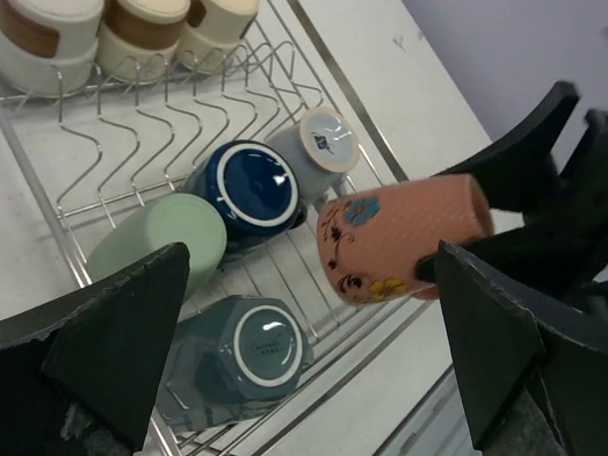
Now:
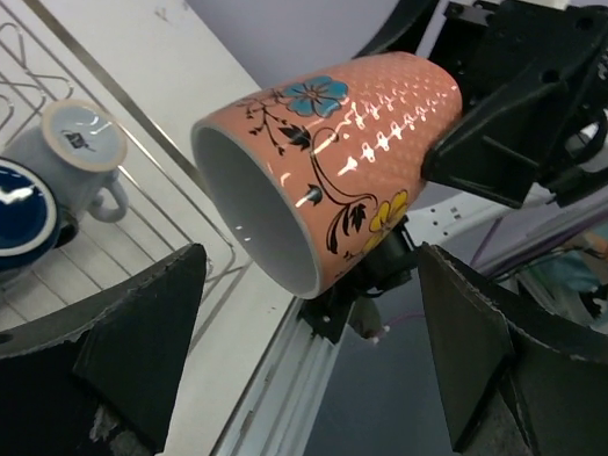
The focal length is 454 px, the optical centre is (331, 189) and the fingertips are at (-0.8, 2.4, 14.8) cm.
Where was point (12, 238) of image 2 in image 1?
[263, 212]
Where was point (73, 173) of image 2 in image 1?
[315, 169]
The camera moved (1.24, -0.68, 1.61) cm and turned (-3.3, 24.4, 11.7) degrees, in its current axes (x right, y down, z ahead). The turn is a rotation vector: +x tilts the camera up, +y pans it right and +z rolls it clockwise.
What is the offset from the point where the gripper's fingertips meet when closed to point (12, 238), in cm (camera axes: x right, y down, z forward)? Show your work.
In image 1: (263, 212)
Lens distortion: small, but the parallax is too slight for a reliable depth
Depth by eye ≈ 27.7 cm
Right of the camera ≈ -19.7 cm
Down from the camera ≈ 3.0 cm
Offset = (right, down, depth) - fingertips = (-19.7, 3.0, 27.7) - (-0.8, 2.4, 14.8) = (-18.9, 0.6, 12.9) cm
Would closing now pinch that exact spot? no
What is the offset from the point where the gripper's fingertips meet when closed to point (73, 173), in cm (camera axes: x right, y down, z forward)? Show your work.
In image 1: (315, 169)
Lens distortion: small, but the parallax is too slight for a reliable depth
Depth by eye ≈ 33.2 cm
Right of the camera = (x - centre x) * depth / focal length = (73 - 331) * 33.2 / 454 = -18.9 cm
Down from the camera = (y - centre y) * depth / focal length = (173 - 189) * 33.2 / 454 = -1.2 cm
Offset = (right, down, depth) - fingertips = (-18.9, -1.2, 33.2) - (-0.8, 2.4, 14.8) = (-18.1, -3.6, 18.4) cm
Would closing now pinch that exact spot? no
